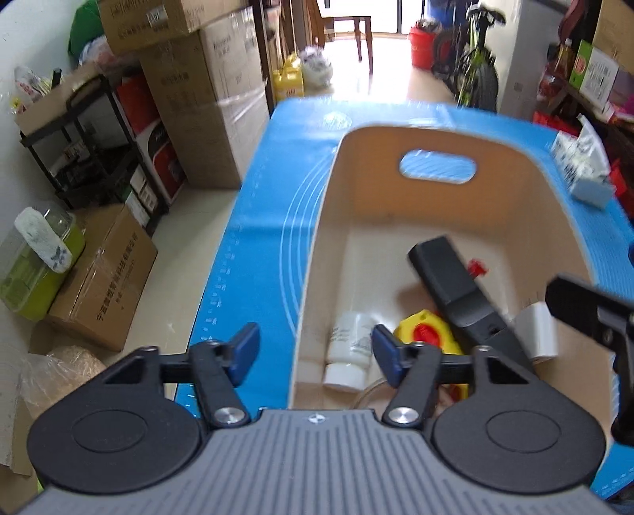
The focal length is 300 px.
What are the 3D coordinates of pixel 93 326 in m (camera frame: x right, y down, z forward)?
(-0.591, 0.177, 0.600)

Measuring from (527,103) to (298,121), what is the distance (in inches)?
53.72

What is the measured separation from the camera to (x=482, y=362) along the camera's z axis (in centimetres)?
7.9

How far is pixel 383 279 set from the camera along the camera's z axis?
28.8 cm

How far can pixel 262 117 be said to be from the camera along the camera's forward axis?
1.088 m

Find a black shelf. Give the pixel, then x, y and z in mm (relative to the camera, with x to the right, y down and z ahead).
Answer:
[79, 131], at (-628, -338, 534)

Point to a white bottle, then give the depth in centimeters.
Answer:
(349, 345), 21.6 centimeters

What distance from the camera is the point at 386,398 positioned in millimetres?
216

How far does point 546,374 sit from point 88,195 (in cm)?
112.7

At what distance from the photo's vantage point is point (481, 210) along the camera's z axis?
0.294 metres

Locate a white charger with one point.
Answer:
[537,331]

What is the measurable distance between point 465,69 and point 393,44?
1.970 meters

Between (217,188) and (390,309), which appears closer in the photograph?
(390,309)

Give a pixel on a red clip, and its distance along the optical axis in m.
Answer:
(476,267), 0.243 m

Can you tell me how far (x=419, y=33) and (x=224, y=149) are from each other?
64.07 inches

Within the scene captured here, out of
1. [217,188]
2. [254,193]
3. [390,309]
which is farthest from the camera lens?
[217,188]

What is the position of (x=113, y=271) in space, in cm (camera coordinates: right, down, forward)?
(-57.6, 3.5, 68.8)

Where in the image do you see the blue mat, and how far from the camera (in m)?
(254, 222), 0.346 m

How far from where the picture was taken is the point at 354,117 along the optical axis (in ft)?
1.563

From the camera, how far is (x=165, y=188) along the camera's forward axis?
0.992m

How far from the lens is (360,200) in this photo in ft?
1.017

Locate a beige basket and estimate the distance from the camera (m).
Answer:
(432,141), 0.255 m

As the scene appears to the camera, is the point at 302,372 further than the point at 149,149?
No
